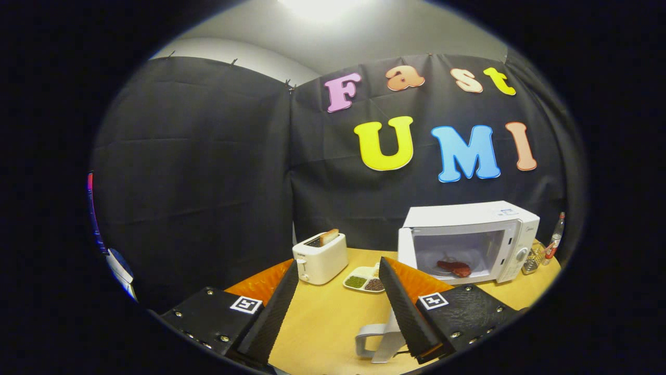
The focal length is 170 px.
Q1. The divided dish at column 363, row 281 nearer to the lens than the food at column 455, row 267? (Y/N)
A1. N

Q2. Tell me the distance from the camera to the toaster at column 320, row 257. Use centimetres.
A2. 46.6

Q3. What depth does the camera see the spot at column 352, row 192 at? Use centimetres.
A3. 89.5

Q4. Give me the range from the camera to the spot at column 270, row 155. Use centimetres.
A4. 89.2

Q5. Report the depth value at the spot at column 283, row 188. Use centimetres.
A5. 95.8

Q6. How far into the scene is the spot at column 257, row 120, counting from the camera? Use centimetres.
A6. 81.2

Q7. What distance is there between the divided dish at column 363, row 281 and the toaster at column 320, row 257? Use centimetres.
A7. 18.2

